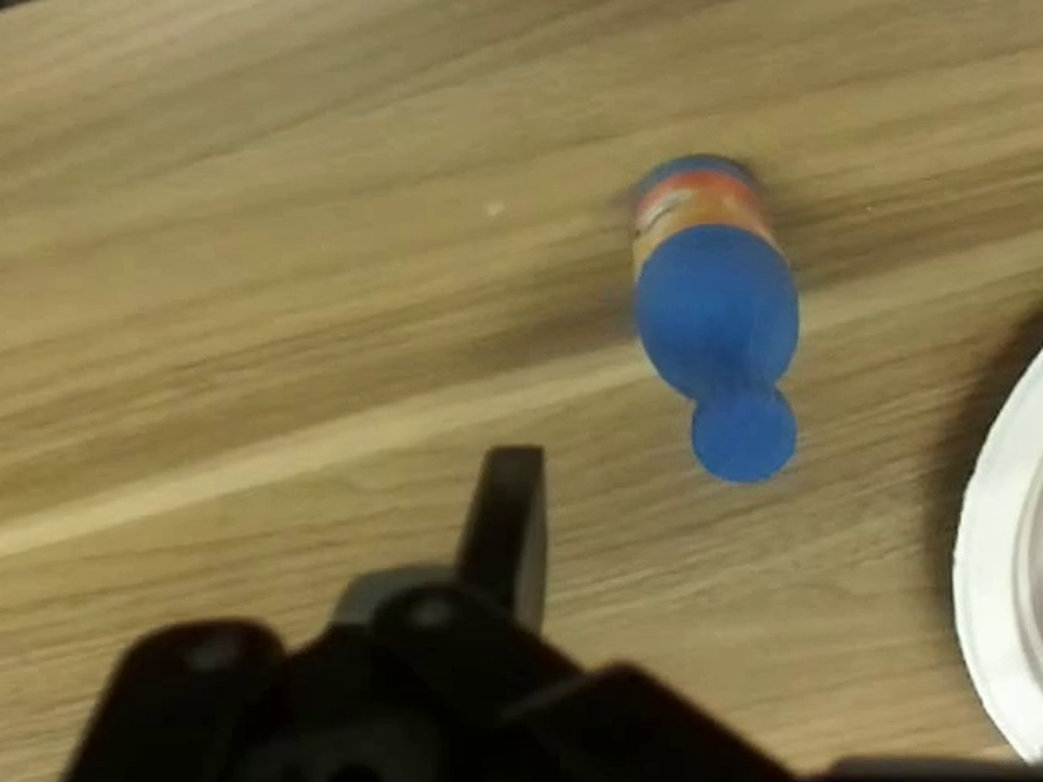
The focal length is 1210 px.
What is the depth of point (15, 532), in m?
0.33
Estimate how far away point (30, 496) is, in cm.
32.4
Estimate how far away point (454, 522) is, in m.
0.33
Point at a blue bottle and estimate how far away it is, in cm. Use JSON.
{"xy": [716, 302], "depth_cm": 22.3}
